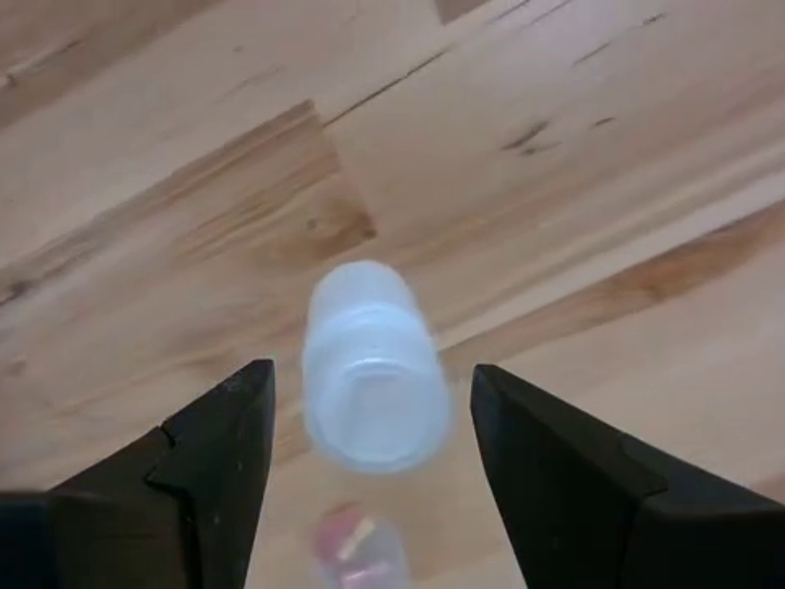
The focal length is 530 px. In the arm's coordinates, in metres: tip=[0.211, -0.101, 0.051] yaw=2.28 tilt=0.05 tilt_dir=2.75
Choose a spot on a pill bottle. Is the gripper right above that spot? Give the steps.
Pill bottle: at (372, 373)
Spot straight below the gripper: (380, 388)
Offset right in the picture ≈ -0.002 m
Offset up in the picture ≈ 0.003 m
Picture right, in the arm's axes = (cos(yaw), sin(yaw)) = (cos(2.28), sin(2.28)) = (-0.651, 0.759)
Picture up, in the arm's axes = (-sin(yaw), cos(yaw)) = (-0.759, -0.651)
Move = offset right × picture right + offset up × picture up = -0.002 × (-0.651, 0.759) + 0.003 × (-0.759, -0.651) = (-0.001, -0.003) m
New position = tip + move = (0.211, -0.101) + (-0.001, -0.003) = (0.210, -0.104) m
Length of the move = √((-0.001)² + (-0.003)²) = 0.003 m
Lined up (within 0.02 m)? 0.003 < 0.02, so yes
